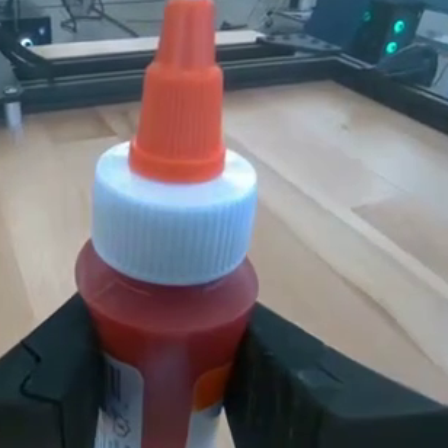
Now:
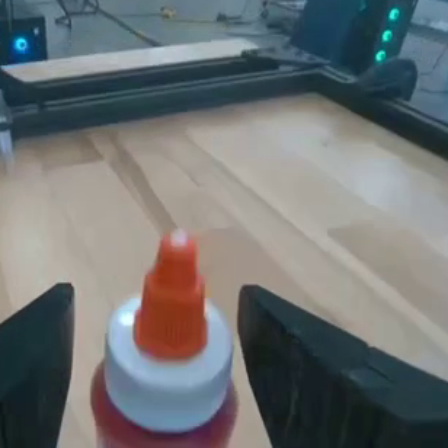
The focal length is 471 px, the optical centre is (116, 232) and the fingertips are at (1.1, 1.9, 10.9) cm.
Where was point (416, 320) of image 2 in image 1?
out of view
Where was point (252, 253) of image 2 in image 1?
[275, 228]
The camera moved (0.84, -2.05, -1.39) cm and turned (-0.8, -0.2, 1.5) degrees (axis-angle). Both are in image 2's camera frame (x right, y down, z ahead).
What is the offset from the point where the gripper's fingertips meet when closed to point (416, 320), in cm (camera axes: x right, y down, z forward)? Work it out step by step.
Same point in image 1: out of view, so can't triangulate
Estimated depth ≈ 22.7 cm
Right of the camera ≈ 14.7 cm
Down from the camera ≈ 4.3 cm
From the fingertips = (right, down, depth) - fingertips = (14.7, 4.3, 22.7) - (1.1, 1.9, 10.9) = (13.6, 2.4, 11.8) cm
Would the fingertips close on that exact spot? no
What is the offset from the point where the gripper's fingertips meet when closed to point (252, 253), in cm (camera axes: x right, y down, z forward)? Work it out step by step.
Same point in image 1: (275, 228)
Lens distortion: small
Corrected for the turn = (275, 228) rotated by (0.8, 0.2, -1.5) degrees = (277, 217)
Disparity in y = 217 - 253 = -36 px
Pixels from centre = 217 - 232 = -15 px
Depth = (focal length * move down - pixels from centre * move ahead) / disparity = (471 * (-2.05) - (-15) * (-1.39)) / (-36) = (-965.55 - 20.85) / (-36) = -986.4 / (-36) = 27.4 cm
Right of the camera = (x - centre x) * depth / focal length = (252 - 116) * 27.4 / 471 = 7.9 cm
Down from the camera = (y - centre y) * depth / focal length = (253 - 232) * 27.4 / 471 = 1.2 cm
From the fingertips = (right, down, depth) - fingertips = (7.9, 1.2, 27.4) - (1.1, 1.9, 10.9) = (6.8, -0.7, 16.5) cm
Would the fingertips close on that exact spot? no
